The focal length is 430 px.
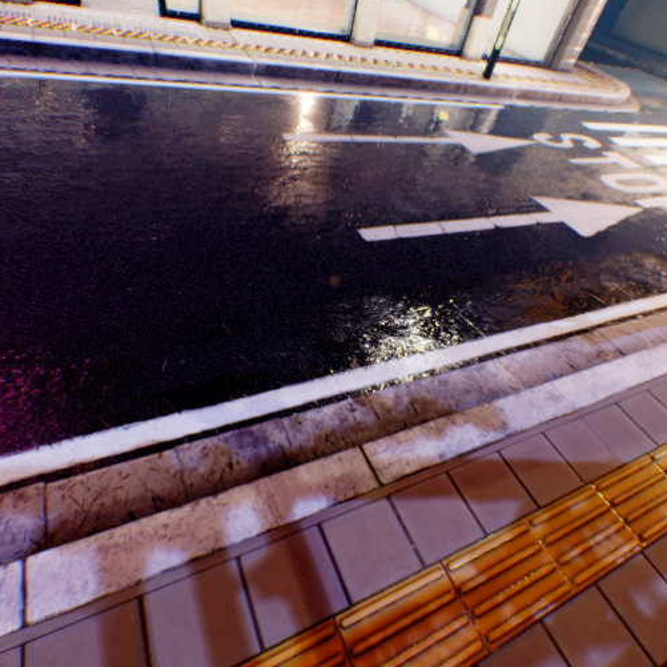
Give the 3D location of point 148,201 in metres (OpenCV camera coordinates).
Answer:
(-1.57, -1.13, 3.64)

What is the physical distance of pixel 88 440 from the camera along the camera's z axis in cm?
212

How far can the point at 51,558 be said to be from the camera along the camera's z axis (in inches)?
62.1

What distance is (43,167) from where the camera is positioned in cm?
372

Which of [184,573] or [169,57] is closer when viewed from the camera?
[184,573]

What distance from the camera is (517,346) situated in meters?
3.20

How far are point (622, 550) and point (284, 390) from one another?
1.86 metres

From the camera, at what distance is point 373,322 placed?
10.1 feet

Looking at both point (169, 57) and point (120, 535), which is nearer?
point (120, 535)

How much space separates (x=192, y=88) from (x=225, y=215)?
10.3 feet

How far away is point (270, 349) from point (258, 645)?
158cm

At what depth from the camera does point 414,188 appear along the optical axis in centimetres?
482

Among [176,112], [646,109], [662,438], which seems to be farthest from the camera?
[646,109]

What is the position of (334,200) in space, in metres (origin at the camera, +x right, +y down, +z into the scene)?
(0.02, -1.35, 4.27)

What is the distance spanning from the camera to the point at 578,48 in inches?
413

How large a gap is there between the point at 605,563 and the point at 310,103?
20.8 feet

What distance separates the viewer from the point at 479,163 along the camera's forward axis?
5.78 metres

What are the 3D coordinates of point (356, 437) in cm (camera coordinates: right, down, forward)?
(13, 57, 238)

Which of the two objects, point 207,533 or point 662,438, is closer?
point 207,533

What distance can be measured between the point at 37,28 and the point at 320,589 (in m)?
7.36

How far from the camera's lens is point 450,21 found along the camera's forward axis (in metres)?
13.3

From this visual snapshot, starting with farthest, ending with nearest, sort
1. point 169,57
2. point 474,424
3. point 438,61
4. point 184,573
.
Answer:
point 438,61
point 169,57
point 474,424
point 184,573

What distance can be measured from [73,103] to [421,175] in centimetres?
399
